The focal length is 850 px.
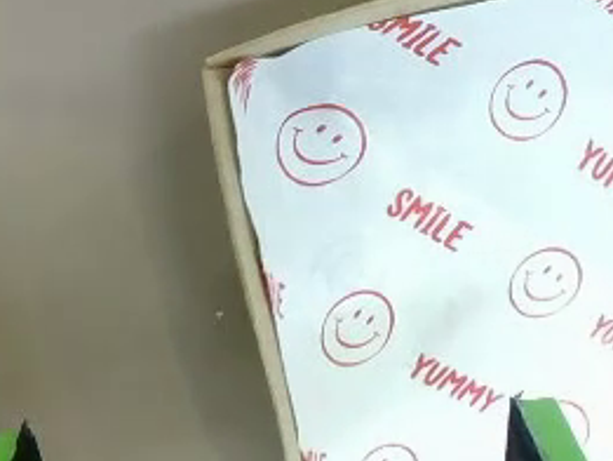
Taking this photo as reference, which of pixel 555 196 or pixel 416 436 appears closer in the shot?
pixel 555 196

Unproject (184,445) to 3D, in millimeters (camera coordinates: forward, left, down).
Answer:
(201, 29, 52)

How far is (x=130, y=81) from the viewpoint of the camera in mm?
167

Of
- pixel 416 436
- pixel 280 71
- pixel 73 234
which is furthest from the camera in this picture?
pixel 416 436

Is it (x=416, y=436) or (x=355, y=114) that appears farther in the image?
(x=416, y=436)

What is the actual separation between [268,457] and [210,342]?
0.036m

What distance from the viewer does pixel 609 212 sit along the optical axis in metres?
0.190

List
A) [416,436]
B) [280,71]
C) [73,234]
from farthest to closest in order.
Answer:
[416,436] > [73,234] > [280,71]

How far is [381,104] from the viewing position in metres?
0.165

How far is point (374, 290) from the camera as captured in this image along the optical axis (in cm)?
18.8

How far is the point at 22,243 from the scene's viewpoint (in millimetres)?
177

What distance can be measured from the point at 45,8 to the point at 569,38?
0.352 feet

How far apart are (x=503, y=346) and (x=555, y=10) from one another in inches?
3.20

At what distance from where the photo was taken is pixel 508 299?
196mm

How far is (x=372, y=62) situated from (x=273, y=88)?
20 mm

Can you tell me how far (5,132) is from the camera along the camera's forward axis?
0.167 metres

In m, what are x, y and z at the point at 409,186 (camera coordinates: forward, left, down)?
(0.178, -0.022, -0.009)

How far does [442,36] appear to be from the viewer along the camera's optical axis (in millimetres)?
160

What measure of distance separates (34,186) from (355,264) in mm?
71

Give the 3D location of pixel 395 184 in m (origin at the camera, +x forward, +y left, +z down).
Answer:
(0.177, -0.019, -0.009)

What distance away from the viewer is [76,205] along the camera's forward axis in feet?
0.574

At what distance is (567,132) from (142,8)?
0.095 meters

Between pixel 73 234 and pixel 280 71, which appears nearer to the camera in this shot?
pixel 280 71
